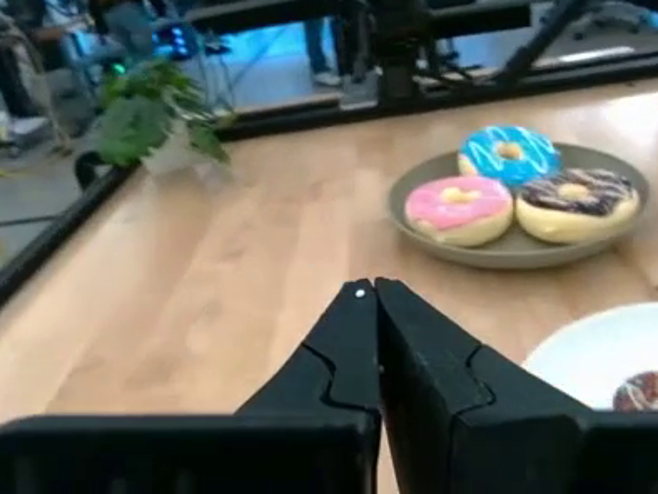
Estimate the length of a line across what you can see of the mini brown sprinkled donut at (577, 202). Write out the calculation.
Actual span ≈ 8.3 cm
Edges: (519, 216), (637, 193)
Span in pixels = √((637 − 519)² + (216 − 193)²) = 120 px
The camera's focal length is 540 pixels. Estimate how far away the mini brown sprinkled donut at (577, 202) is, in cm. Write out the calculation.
Distance = focal length × actual span ÷ span in pixels = 540 × 8.3 ÷ 120 = 37.4 cm
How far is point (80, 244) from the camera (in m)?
0.588
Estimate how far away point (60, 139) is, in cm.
417.7
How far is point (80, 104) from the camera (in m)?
4.638
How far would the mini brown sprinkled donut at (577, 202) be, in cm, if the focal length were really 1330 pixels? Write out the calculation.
Distance = focal length × actual span ÷ span in pixels = 1330 × 8.3 ÷ 120 = 92.0 cm
